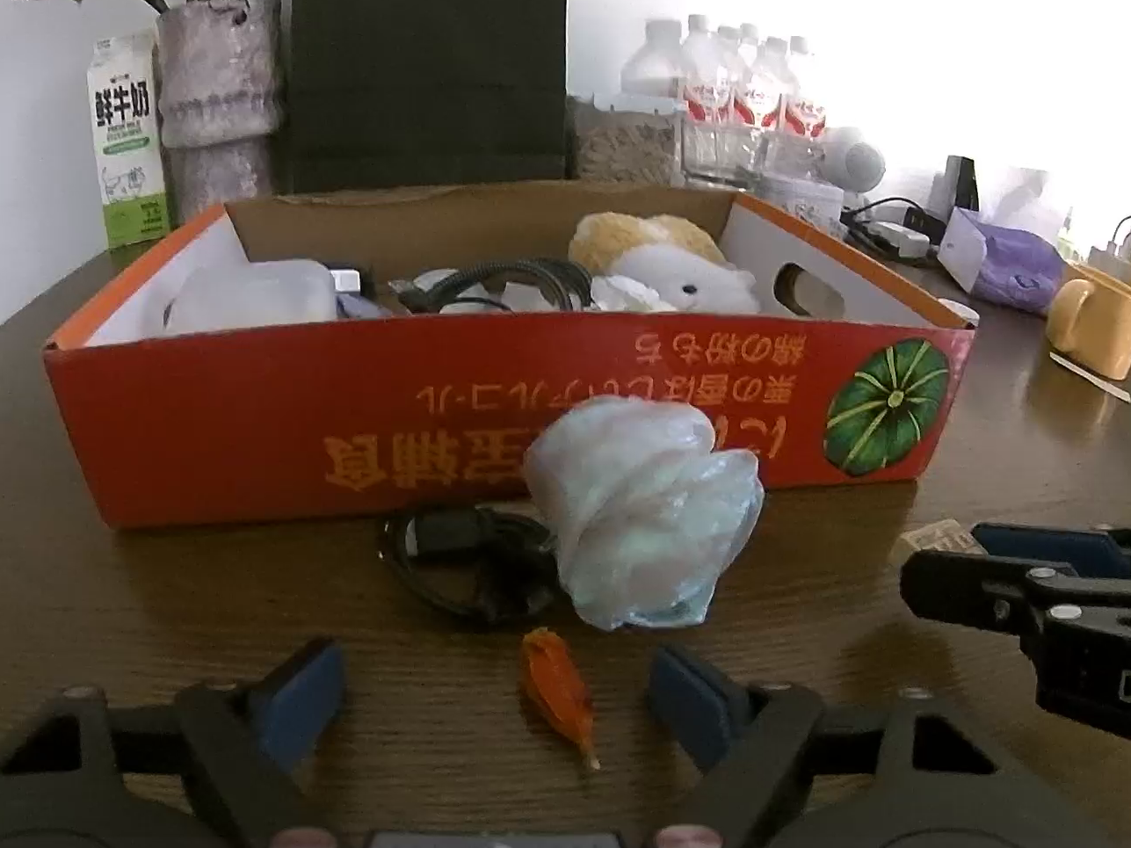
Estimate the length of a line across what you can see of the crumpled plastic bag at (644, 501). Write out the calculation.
Real span ≈ 6.3 cm
Edge pixels: (640, 398), (651, 628)
Apparent span = √((651 - 640)² + (628 - 398)²) = 230 px
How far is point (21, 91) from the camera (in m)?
0.53
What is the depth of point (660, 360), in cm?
18.9
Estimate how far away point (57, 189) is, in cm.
61.4
